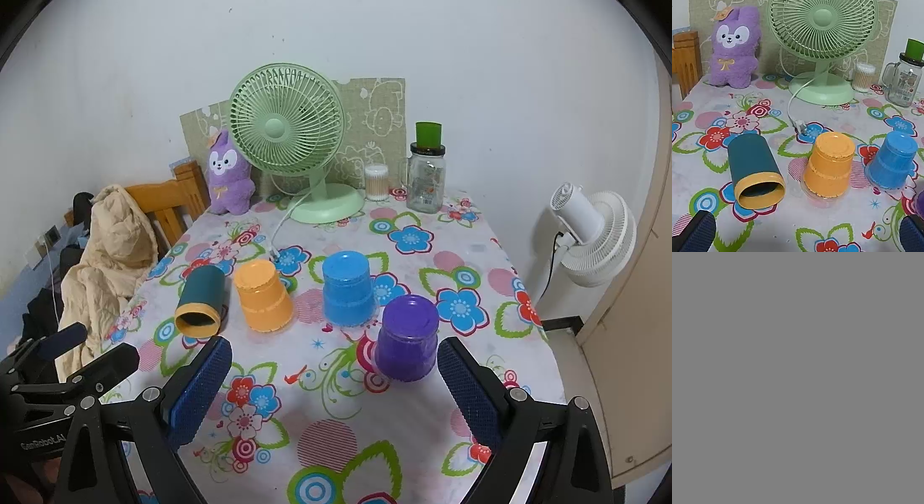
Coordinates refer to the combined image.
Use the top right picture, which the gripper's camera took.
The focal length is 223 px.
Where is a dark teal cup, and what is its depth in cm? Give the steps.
Location: (755, 171)
Edges: (730, 176), (777, 165)
Apparent span = sqrt((777 - 730)^2 + (176 - 165)^2) = 48 px
Real span ≈ 6.4 cm
Distance = focal length * real span / apparent span = 223 * 6.4 / 48 = 29.7 cm
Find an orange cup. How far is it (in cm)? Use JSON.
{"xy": [831, 166], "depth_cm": 28.0}
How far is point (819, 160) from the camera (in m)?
0.29
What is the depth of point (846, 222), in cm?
29.3
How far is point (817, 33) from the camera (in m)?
0.39
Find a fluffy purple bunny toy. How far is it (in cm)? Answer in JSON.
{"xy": [735, 48], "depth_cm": 49.8}
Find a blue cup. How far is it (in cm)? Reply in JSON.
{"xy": [894, 159], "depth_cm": 30.6}
